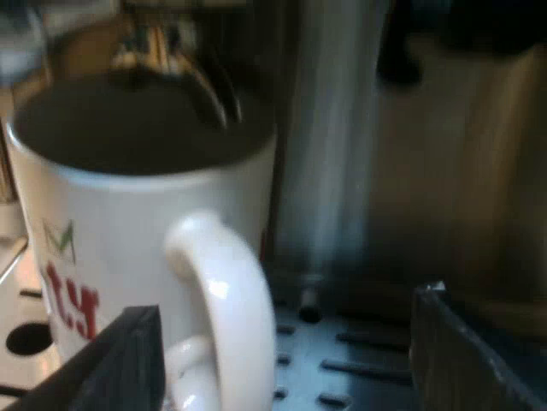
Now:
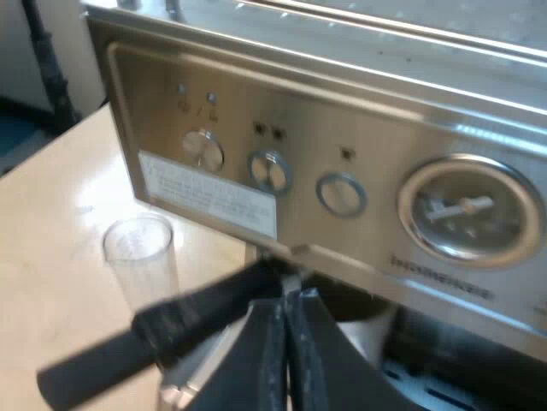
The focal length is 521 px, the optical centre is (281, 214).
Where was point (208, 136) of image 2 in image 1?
out of view
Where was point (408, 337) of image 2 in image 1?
[289, 266]
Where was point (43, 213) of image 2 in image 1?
out of view
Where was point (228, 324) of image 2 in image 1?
out of view
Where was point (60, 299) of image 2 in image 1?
out of view
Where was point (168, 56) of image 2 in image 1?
out of view
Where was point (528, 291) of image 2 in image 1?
out of view
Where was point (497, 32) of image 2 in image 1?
out of view
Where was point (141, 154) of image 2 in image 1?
out of view
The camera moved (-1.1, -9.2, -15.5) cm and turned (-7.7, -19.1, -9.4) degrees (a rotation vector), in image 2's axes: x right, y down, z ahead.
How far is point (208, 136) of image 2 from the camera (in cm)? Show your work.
Same point in image 1: out of view, so can't triangulate
Estimated depth: about 20.1 cm
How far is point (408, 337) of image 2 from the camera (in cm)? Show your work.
Same point in image 1: (289, 266)
Lens distortion: small
Without the rotation = (289, 266) rotated by (7.7, 19.1, 9.4) degrees = (466, 212)
Shift in y = 212 - 337 = -125 px
Pixels from centre = 212 - 214 = -2 px
Depth = (focal length * move down - pixels from centre * move ahead) / shift = (521 * (-9.2) - (-2) * (-15.5)) / (-125) = (-4793.2 - 31) / (-125) = -4824.2 / (-125) = 38.6 cm
